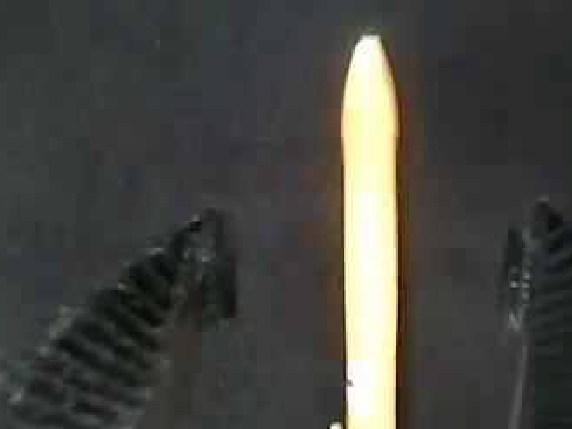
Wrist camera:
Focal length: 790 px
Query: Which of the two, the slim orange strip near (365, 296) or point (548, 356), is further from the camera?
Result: slim orange strip near (365, 296)
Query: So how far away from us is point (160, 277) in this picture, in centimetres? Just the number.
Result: 11.3
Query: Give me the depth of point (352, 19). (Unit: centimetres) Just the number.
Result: 16.4
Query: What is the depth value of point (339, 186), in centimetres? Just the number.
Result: 17.3
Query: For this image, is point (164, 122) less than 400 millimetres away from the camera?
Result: yes
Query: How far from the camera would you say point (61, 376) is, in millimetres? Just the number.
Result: 97
